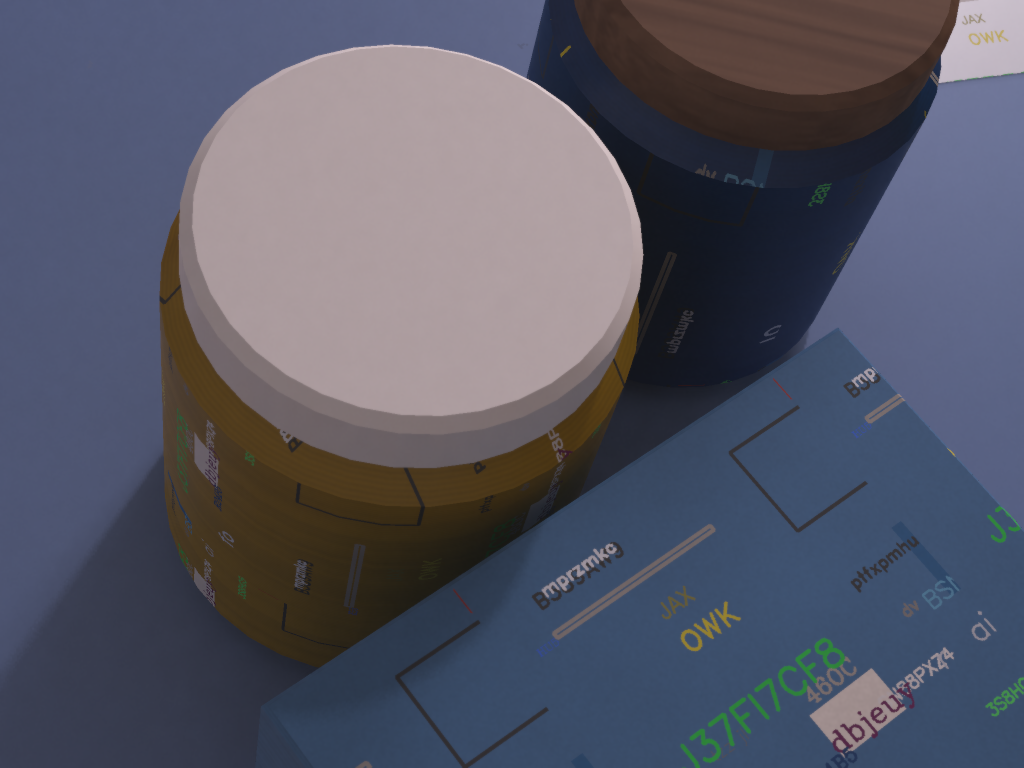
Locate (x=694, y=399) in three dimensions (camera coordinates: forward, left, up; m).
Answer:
(0.399, -0.038, -0.003)

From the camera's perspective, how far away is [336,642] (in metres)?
0.339

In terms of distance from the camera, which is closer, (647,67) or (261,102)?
(261,102)

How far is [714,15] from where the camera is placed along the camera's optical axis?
0.321 metres

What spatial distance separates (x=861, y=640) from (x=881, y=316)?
0.449 feet

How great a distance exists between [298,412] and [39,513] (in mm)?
107

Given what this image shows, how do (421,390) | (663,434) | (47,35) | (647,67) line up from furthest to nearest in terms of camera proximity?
(47,35), (663,434), (647,67), (421,390)

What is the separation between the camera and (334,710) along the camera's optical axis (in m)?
0.275

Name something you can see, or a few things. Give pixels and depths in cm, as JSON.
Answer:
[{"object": "jar", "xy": [385, 335], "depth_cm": 28.1}]

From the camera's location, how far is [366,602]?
1.057ft

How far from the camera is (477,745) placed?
0.276 metres

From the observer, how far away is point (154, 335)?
1.270 ft

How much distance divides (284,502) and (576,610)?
0.161 ft

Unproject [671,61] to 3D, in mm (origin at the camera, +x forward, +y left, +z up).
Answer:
(316, -27, 54)

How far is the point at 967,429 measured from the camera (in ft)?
1.328

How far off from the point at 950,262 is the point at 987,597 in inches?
5.58

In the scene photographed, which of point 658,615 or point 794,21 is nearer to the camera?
point 658,615

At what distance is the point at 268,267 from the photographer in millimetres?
283
